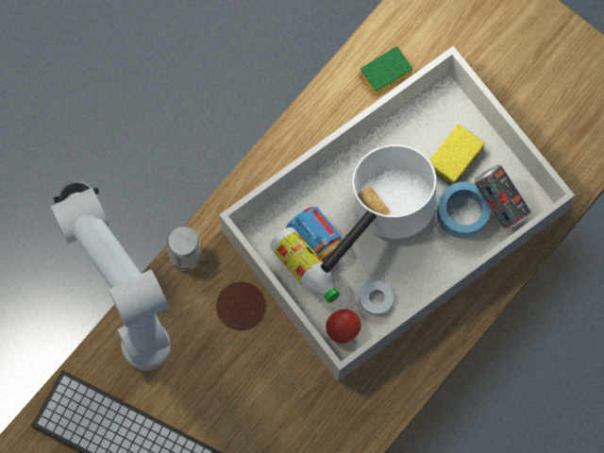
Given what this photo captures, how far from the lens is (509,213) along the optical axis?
4.467m

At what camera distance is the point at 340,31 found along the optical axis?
17.720 ft

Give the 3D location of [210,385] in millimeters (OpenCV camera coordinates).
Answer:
(-185, 323, 4463)

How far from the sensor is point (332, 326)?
442.9 centimetres

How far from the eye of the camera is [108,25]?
539.9cm

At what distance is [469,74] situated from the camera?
4516mm

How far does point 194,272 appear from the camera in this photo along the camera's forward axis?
4.525 m

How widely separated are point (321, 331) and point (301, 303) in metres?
0.072

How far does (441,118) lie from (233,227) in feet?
1.716

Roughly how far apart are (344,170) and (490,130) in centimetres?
31.8

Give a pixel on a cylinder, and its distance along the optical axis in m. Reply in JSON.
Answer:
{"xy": [373, 201], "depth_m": 4.489}

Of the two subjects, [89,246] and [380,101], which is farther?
[380,101]

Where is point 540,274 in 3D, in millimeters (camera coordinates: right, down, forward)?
(569, 114, 5246)

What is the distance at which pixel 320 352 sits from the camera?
174.25 inches

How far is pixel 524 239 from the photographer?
4501 millimetres

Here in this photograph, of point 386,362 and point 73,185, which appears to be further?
point 386,362

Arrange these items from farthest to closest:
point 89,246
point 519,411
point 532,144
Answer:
point 519,411 → point 532,144 → point 89,246

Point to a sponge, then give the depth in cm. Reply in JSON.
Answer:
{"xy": [386, 70], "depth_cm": 461.0}

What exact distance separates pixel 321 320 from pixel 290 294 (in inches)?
3.28
